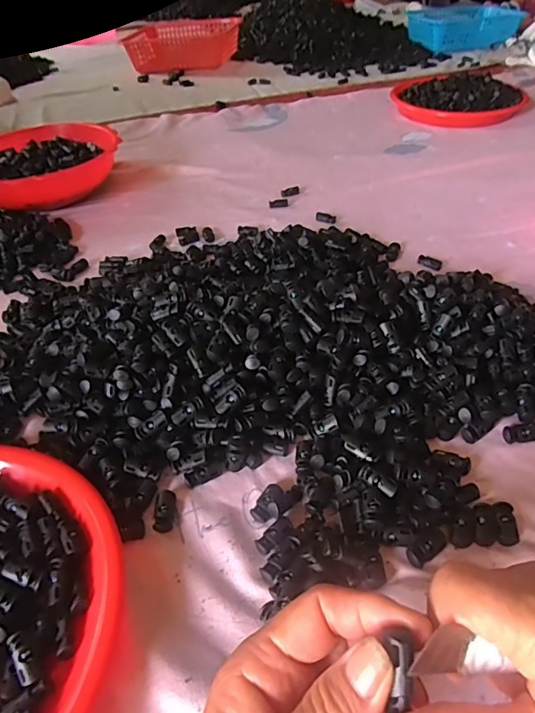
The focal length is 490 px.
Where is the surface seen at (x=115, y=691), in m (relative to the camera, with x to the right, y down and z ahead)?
(-0.082, 0.182, 0.264)

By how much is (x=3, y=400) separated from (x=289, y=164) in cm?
56.0

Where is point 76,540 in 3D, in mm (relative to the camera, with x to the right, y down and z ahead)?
(-122, 118, 312)

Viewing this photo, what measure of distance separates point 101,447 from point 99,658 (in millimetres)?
142

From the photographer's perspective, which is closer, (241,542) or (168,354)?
(241,542)

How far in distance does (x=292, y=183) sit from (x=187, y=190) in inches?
6.22

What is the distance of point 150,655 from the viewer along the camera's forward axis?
0.276 meters

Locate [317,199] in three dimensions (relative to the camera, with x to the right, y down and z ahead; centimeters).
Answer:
(7.0, -22.1, 68.5)

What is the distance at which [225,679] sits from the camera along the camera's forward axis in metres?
0.188

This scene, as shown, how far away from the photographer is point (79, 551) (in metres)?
0.308

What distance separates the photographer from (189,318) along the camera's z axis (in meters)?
0.414

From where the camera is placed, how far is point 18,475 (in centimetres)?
35.3

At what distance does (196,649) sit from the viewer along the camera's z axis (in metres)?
0.279

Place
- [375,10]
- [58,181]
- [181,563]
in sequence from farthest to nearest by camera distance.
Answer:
[375,10]
[58,181]
[181,563]

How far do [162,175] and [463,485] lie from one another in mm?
641

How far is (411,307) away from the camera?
44.9cm

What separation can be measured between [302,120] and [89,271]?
21.97 inches

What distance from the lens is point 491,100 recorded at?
2.843ft

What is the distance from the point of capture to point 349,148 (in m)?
0.809

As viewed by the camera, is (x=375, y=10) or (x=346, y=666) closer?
(x=346, y=666)

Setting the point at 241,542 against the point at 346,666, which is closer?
the point at 346,666

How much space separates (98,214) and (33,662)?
57.0 centimetres

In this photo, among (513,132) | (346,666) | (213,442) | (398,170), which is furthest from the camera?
(513,132)
